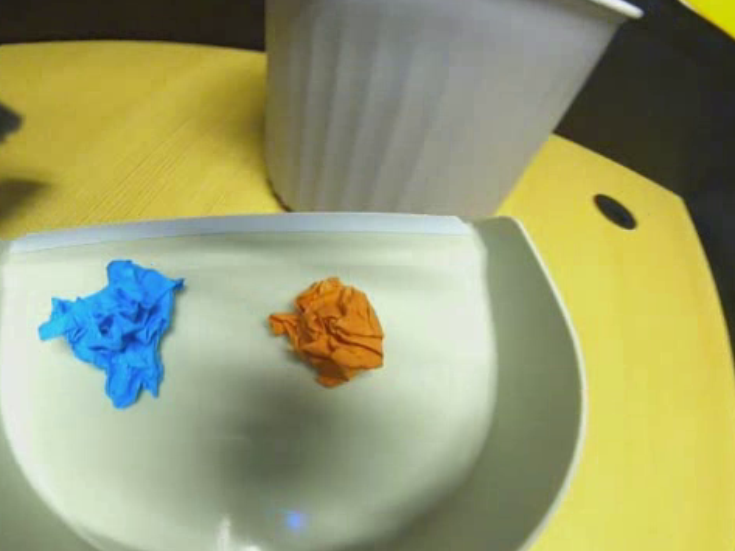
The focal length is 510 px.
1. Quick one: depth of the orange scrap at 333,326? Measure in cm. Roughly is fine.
17
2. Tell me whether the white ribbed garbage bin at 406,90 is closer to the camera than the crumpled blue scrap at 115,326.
no
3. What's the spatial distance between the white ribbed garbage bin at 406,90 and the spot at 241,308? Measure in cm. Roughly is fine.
15
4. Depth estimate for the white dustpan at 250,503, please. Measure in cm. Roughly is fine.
14
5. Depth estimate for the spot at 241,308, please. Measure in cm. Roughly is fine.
17
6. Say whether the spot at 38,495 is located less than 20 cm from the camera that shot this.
yes
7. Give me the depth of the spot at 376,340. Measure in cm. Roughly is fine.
17
